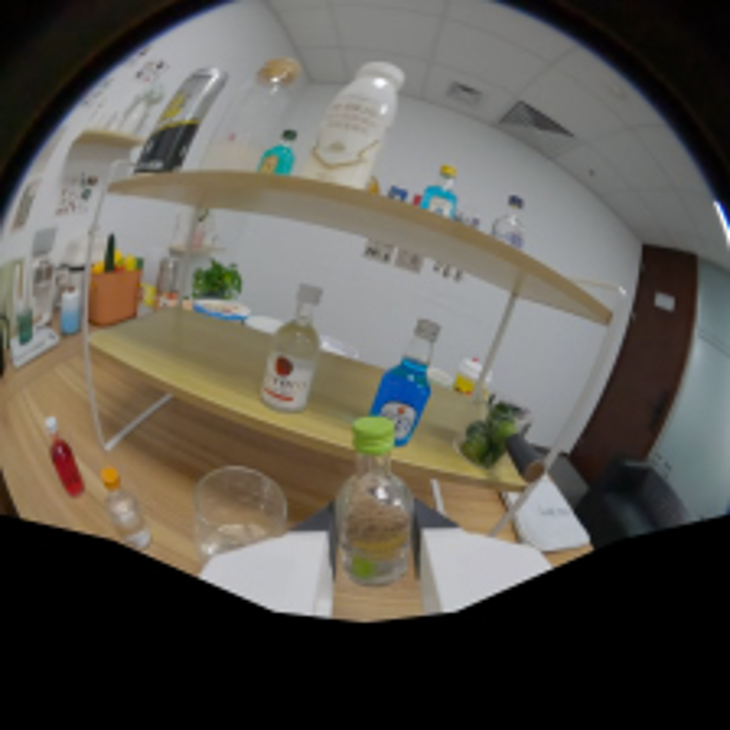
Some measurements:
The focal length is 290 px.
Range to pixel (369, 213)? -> 0.163 meters
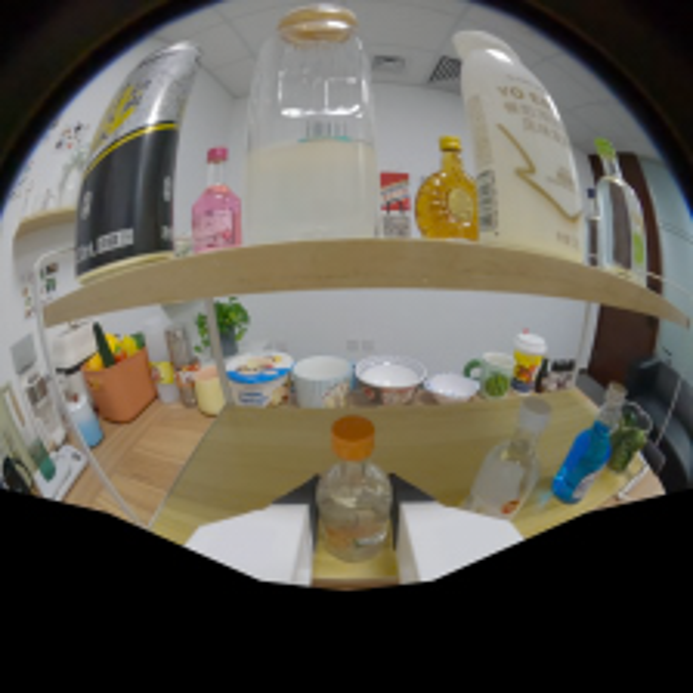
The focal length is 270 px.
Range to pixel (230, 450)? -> 0.226 meters
